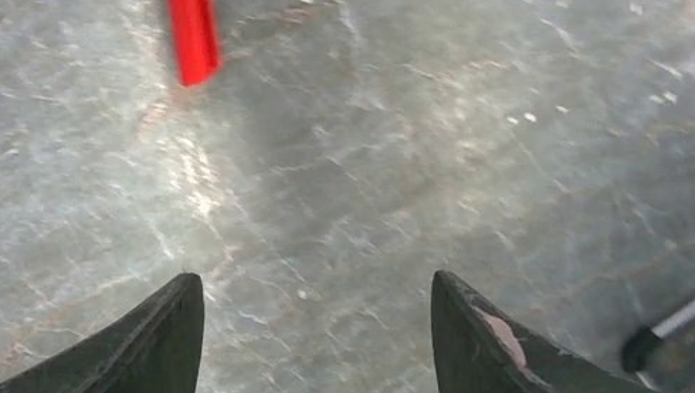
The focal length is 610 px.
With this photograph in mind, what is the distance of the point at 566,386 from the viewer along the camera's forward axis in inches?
3.23

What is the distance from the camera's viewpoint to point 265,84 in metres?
0.228

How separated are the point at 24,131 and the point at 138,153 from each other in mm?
41

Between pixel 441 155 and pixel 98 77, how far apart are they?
5.31 inches

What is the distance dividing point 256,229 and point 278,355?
0.067 metres

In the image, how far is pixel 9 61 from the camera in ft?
0.685

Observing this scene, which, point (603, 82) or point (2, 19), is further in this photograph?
point (603, 82)

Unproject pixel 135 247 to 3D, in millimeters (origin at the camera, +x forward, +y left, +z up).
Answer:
(247, 87, -21)

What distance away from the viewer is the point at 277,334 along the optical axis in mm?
277

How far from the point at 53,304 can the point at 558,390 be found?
0.755ft

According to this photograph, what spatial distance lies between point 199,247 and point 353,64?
97mm

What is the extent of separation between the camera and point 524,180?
26.4 cm

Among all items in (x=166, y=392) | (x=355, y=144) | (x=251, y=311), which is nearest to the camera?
(x=166, y=392)

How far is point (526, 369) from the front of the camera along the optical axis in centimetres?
8.9

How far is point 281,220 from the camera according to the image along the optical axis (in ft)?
0.831

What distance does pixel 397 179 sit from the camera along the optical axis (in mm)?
254

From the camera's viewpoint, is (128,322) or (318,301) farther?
(318,301)

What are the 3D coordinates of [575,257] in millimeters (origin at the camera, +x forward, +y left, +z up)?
(287, -105, -28)

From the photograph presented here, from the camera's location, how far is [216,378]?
283 millimetres

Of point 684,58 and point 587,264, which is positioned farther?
point 587,264

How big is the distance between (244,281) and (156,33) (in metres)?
0.108

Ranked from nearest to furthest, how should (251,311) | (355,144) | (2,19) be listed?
1. (2,19)
2. (355,144)
3. (251,311)

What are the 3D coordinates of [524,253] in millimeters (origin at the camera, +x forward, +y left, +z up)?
(281, -80, -26)
